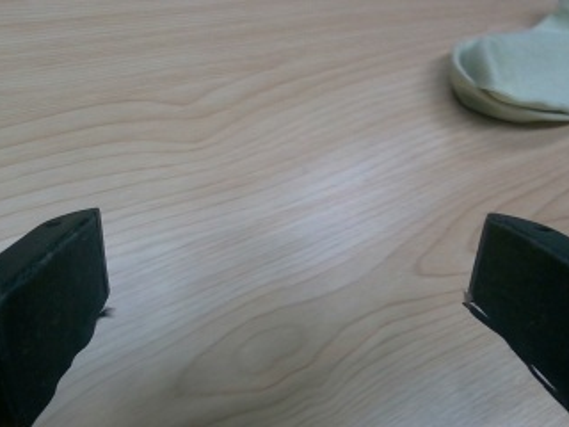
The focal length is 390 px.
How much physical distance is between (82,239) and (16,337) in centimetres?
2.4

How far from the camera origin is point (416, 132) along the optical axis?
20.1 cm

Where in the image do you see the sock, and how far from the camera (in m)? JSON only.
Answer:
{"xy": [552, 68], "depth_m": 0.240}

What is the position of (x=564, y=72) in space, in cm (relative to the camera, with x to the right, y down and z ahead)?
(16.6, -8.4, 24.3)

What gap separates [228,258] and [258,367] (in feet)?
0.13

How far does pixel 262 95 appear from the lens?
19.7 centimetres

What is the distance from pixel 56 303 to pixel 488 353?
139 millimetres

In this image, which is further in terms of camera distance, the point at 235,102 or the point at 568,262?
the point at 235,102

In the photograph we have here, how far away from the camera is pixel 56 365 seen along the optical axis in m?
0.07

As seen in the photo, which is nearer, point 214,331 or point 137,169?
point 214,331

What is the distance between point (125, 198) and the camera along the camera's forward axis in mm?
149

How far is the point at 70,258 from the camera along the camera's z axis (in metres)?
0.07

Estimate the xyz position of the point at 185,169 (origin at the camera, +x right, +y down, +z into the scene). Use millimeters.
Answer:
(-42, -19, 163)

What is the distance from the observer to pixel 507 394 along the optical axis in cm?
13.4

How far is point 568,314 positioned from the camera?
0.236 feet

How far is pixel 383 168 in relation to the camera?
18.3 cm

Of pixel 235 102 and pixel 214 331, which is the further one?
pixel 235 102

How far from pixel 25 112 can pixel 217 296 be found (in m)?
0.12
